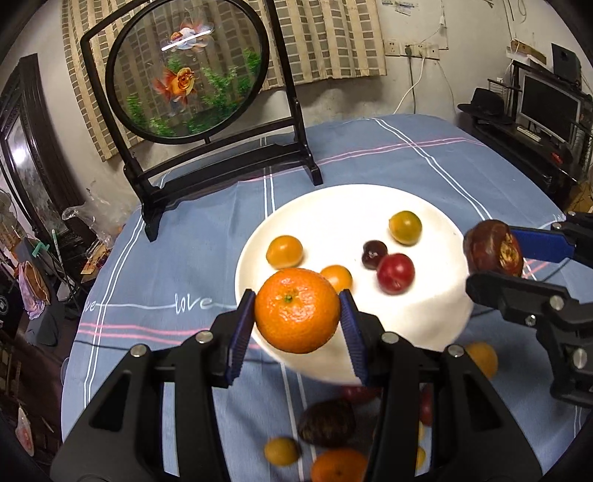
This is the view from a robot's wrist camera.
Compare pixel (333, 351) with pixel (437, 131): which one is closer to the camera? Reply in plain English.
Of the two, pixel (333, 351) and pixel (437, 131), the one nearest the camera is pixel (333, 351).
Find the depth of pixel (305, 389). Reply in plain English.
The distance from the camera to pixel (305, 389) comes out to 6.8 inches.
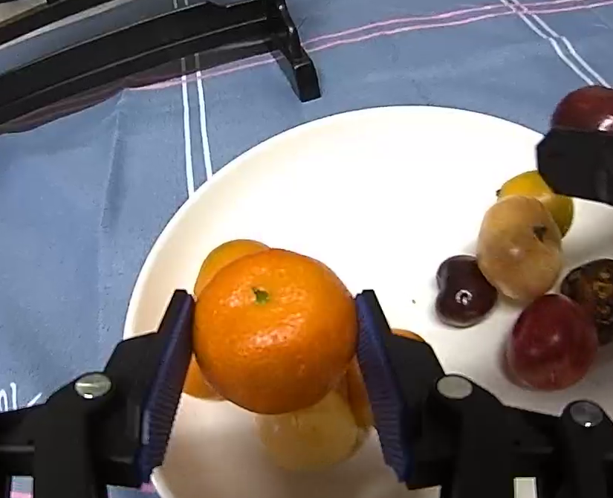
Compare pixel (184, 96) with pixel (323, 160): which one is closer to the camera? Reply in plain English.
Of the two, pixel (184, 96) and pixel (323, 160), the one nearest the camera is pixel (323, 160).
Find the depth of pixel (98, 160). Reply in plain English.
The distance from the camera to pixel (98, 160) comes out to 11.8 inches.
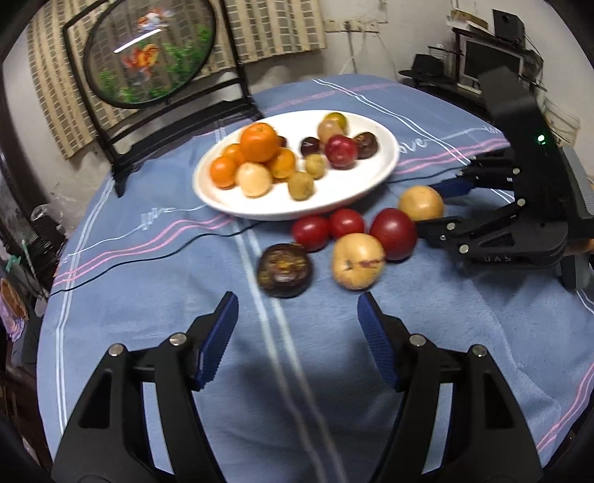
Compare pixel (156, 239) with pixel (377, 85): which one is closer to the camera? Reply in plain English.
Of the two, pixel (156, 239) and pixel (377, 85), the one nearest the camera is pixel (156, 239).
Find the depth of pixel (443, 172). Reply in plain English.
The distance from the camera to pixel (443, 172) comes out to 9.3 inches.
